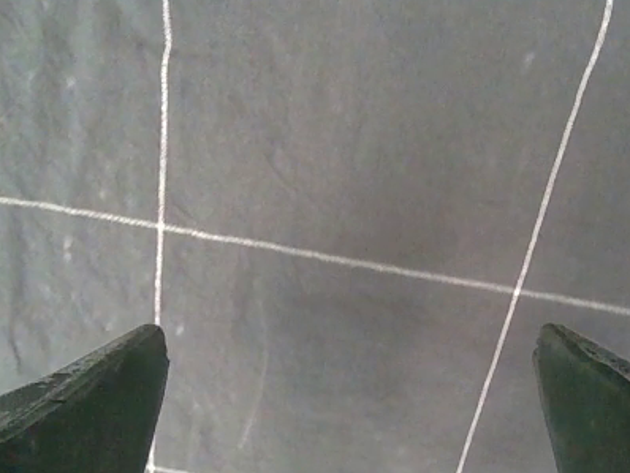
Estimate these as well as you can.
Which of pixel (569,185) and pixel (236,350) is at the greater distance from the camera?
Pixel (236,350)
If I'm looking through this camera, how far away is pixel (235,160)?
0.165m
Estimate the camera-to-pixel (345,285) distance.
0.173m
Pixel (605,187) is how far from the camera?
0.152m
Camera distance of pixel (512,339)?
0.171m
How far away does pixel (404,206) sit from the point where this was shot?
0.162m
